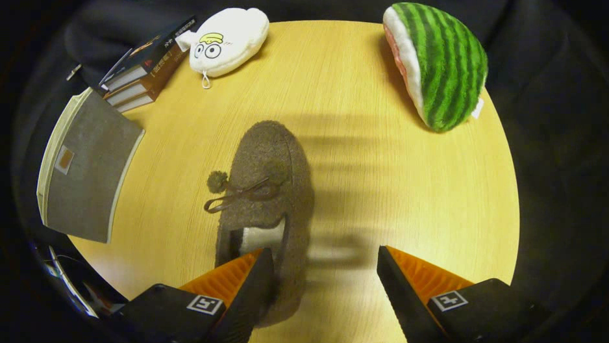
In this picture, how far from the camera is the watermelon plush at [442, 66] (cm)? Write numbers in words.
eighteen centimetres

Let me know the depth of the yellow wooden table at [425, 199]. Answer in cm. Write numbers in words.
twenty-one centimetres

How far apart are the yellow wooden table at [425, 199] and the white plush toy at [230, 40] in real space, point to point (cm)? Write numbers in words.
forty-two centimetres

